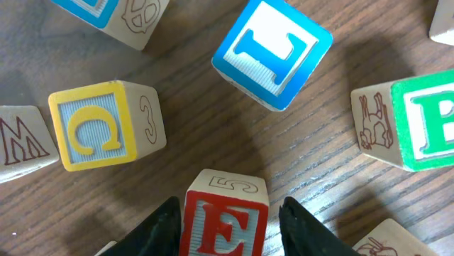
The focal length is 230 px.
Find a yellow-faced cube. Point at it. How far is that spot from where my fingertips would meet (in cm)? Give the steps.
Where the fingertips would meet: pixel (226, 210), depth ≈ 9.5 cm
Yellow-faced cube: pixel (106, 113), depth ≈ 8.2 cm
Ahead = object depth − fingertip depth = 8.2 − 9.5 = -1.3 cm
Right of the fingertips ≈ -4.2 cm
Down from the fingertips ≈ -3.9 cm
Total distance = √(ahead² + right² + down²) = √((-1.3)² + (-4.2)² + (-3.9)²) = 5.9 cm
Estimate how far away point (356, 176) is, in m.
0.11
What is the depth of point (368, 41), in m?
0.10
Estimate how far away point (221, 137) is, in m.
0.11
